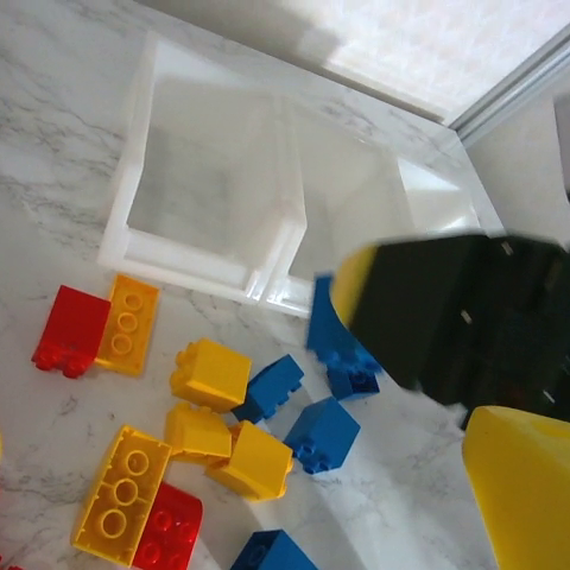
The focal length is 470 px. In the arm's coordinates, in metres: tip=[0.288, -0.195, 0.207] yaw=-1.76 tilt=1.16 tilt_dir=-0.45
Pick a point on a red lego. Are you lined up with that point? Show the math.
Red lego: pixel (70, 339)
Going straight down, the gripper lands at: (40, 515)
Gap right in the picture ≈ -0.008 m, after correcting for the viewing angle (in raw pixels, the point is right of the landing spot)
Gap up in the picture ≈ 0.086 m
Picture right, in the arm's axes = (cos(yaw), sin(yaw)) = (cos(-1.76), sin(-1.76)) = (-0.188, -0.982)
Picture up, in the arm's axes = (-sin(yaw), cos(yaw)) = (0.982, -0.188)
Move = gap right · picture right + gap up · picture up = -0.008 · (-0.188, -0.982) + 0.086 · (0.982, -0.188) = (0.086, -0.008) m
Goal = tip + move = (0.288, -0.195) + (0.086, -0.008) = (0.374, -0.203) m
Length of the move = √(0.086² + (-0.008)²) = 0.086 m
Lined up (within 0.02 m)? 0.086 ≥ 0.02, so no
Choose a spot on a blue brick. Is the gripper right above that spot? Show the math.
Blue brick: pixel (277, 380)
Going straight down, the gripper lands at: (40, 515)
Gap right in the picture ≈ 0.130 m
Gap up in the picture ≈ 0.089 m
Picture right, in the arm's axes = (cos(yaw), sin(yaw)) = (cos(-1.76), sin(-1.76)) = (-0.188, -0.982)
Picture up, in the arm's axes = (-sin(yaw), cos(yaw)) = (0.982, -0.188)
Move = gap right · picture right + gap up · picture up = 0.130 · (-0.188, -0.982) + 0.089 · (0.982, -0.188) = (0.063, -0.144) m
Goal = tip + move = (0.288, -0.195) + (0.063, -0.144) = (0.351, -0.339) m
Length of the move = √(0.063² + (-0.144)²) = 0.157 m
Lined up (within 0.02 m)? 0.157 ≥ 0.02, so no
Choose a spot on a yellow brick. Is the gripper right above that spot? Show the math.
Yellow brick: pixel (210, 377)
Going straight down, the gripper lands at: (40, 515)
Gap right in the picture ≈ 0.080 m
Gap up in the picture ≈ 0.082 m
Picture right, in the arm's axes = (cos(yaw), sin(yaw)) = (cos(-1.76), sin(-1.76)) = (-0.188, -0.982)
Picture up, in the arm's axes = (-sin(yaw), cos(yaw)) = (0.982, -0.188)
Move = gap right · picture right + gap up · picture up = 0.080 · (-0.188, -0.982) + 0.082 · (0.982, -0.188) = (0.065, -0.094) m
Goal = tip + move = (0.288, -0.195) + (0.065, -0.094) = (0.353, -0.289) m
Length of the move = √(0.065² + (-0.094)²) = 0.114 m
Lined up (within 0.02 m)? 0.114 ≥ 0.02, so no
